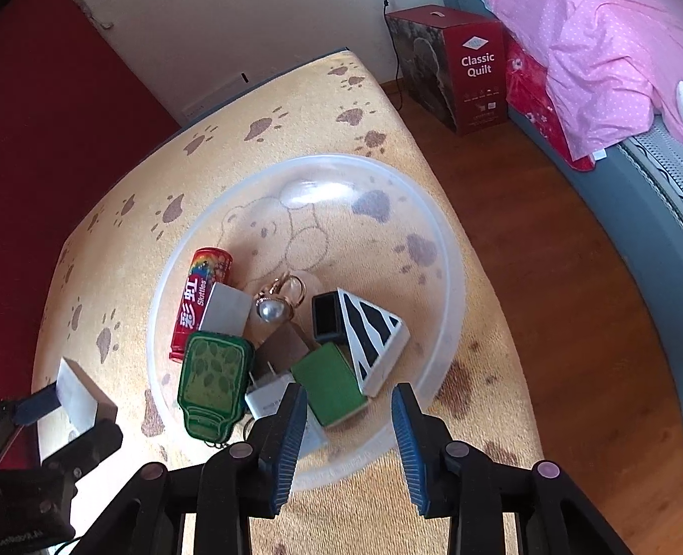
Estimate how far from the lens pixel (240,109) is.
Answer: The camera sees pixel (240,109) at a depth of 40.3 cm.
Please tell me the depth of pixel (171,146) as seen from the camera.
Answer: In this image, the depth of pixel (171,146) is roughly 44.6 cm.
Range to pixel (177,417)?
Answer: The depth of pixel (177,417) is 17.1 cm.
